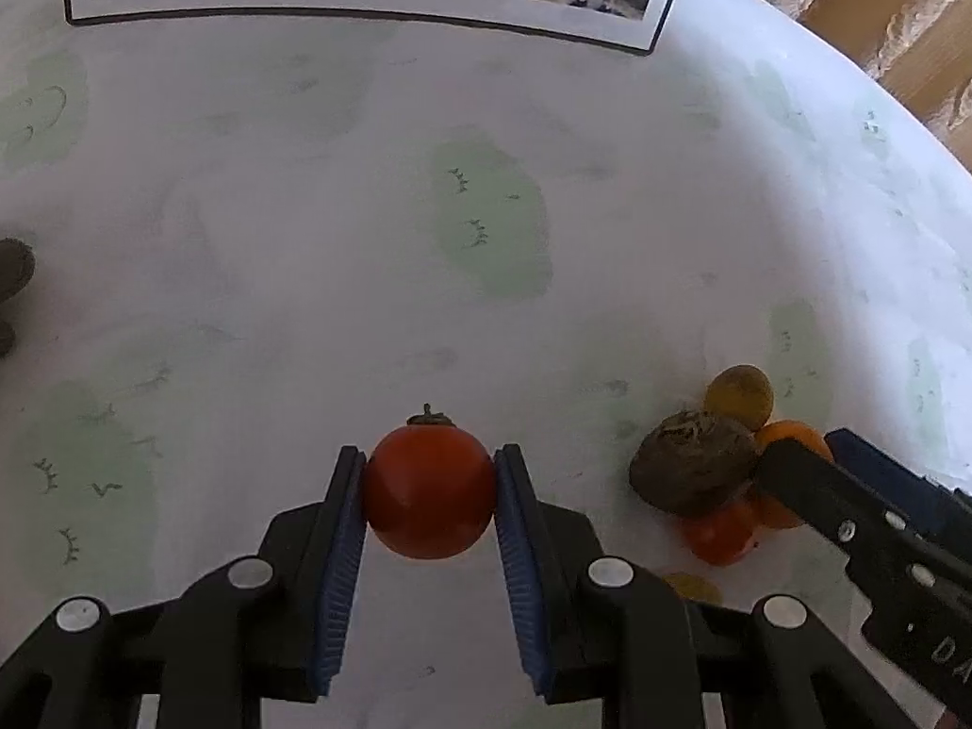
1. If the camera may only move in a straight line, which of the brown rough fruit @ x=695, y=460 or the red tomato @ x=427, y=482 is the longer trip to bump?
The brown rough fruit.
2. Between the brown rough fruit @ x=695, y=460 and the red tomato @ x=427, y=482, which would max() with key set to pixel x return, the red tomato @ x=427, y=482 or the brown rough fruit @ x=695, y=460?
The brown rough fruit.
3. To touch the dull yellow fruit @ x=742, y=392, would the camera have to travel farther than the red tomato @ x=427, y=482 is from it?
Yes.
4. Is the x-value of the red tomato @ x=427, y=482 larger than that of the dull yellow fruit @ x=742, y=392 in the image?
No.
